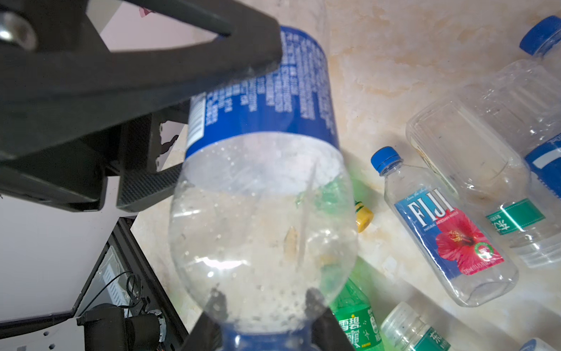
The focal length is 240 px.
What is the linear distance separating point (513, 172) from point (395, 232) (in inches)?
4.87

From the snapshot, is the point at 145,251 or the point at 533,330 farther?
the point at 145,251

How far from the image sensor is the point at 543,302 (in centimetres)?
23.8

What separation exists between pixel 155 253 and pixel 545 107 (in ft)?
2.072

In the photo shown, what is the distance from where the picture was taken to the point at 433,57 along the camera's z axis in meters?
0.335

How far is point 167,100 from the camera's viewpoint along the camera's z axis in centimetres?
6.2

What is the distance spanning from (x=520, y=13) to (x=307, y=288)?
0.422 meters

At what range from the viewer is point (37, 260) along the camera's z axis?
1.751ft

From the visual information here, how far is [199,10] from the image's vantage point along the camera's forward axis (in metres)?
0.068

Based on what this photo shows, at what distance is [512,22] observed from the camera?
0.300 m

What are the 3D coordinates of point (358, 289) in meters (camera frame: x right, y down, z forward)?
(0.089, 0.123, 0.287)

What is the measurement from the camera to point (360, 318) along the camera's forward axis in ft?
0.846

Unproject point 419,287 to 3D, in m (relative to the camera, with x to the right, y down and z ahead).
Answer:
(0.156, 0.117, 0.283)

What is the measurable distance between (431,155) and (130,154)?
0.928 ft

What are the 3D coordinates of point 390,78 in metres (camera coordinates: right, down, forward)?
(0.161, -0.135, 0.357)

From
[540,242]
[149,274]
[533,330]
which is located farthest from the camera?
[149,274]

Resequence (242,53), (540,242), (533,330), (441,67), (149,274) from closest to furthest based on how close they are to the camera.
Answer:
(242,53) → (540,242) → (533,330) → (441,67) → (149,274)

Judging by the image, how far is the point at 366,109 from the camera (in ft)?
1.194

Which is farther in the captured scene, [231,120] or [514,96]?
[514,96]

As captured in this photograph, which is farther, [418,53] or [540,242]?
[418,53]

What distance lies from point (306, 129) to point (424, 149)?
249 mm

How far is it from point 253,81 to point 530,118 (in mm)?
280

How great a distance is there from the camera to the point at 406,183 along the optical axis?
0.267 metres
